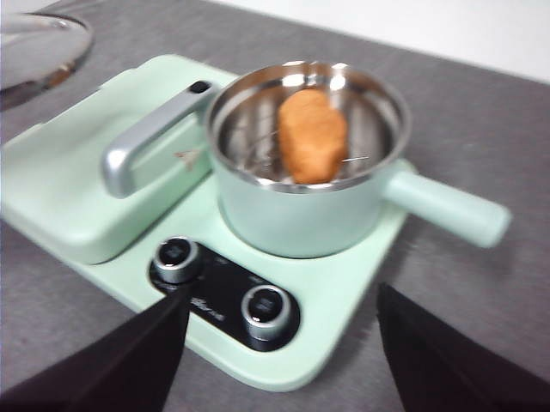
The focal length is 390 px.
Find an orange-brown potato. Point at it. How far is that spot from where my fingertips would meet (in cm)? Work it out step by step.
Where the fingertips would meet: pixel (285, 297), depth ~ 12.3 cm
Orange-brown potato: pixel (311, 136), depth ~ 29.4 cm
Forward = object depth - fingertip depth = 29.4 - 12.3 = 17.1 cm
Right of the fingertips ~ 2.1 cm
Down from the fingertips ~ -8.2 cm
Straight-line distance = sqrt(forward**2 + right**2 + down**2) = sqrt(17.1**2 + 2.1**2 + (-8.2)**2) = 19.1 cm
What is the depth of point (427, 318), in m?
0.097
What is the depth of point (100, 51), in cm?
67.8
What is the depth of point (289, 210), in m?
0.271
